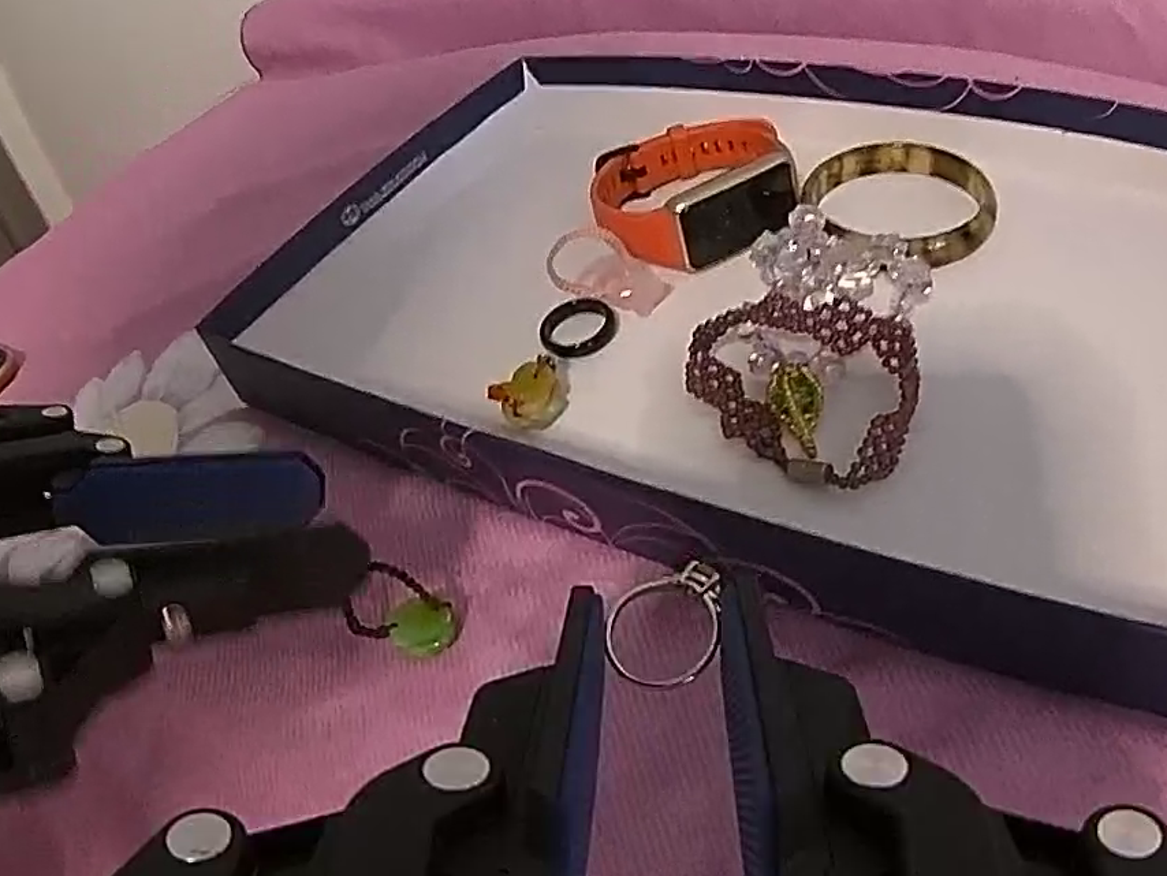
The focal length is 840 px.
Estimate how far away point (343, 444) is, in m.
0.226
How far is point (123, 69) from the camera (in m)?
0.758
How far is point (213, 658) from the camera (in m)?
0.182
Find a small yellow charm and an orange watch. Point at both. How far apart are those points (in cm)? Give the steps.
Small yellow charm: at (533, 392), depth ≈ 21.3 cm
Orange watch: at (723, 213), depth ≈ 23.8 cm
Difference in the image plane ≈ 7.3 cm
Depth difference = 23.8 − 21.3 = 2.5 cm
Total distance = √(difference in the image plane² + depth difference²) = √(7.3² + 2.5²) = 7.7 cm
